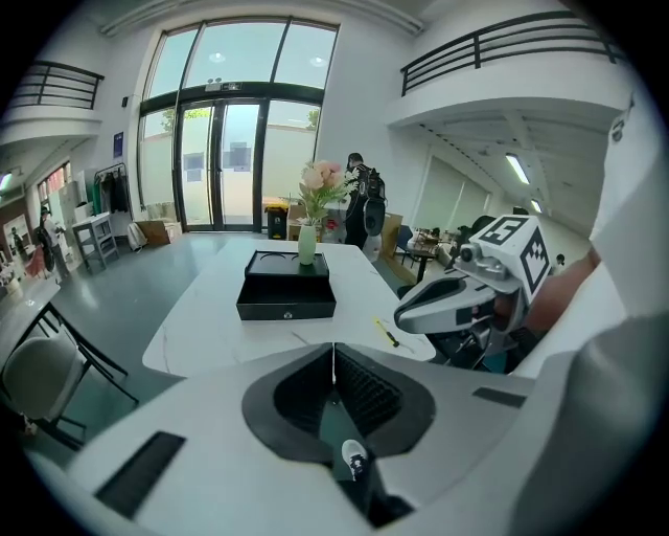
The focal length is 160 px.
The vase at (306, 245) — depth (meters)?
around 0.470 m
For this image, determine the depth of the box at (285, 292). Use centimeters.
around 45.9 cm
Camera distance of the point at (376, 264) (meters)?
around 2.733 m
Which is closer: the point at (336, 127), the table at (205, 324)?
the table at (205, 324)
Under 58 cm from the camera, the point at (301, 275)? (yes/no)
yes
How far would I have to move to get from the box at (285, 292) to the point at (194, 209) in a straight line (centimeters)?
around 343.0 cm
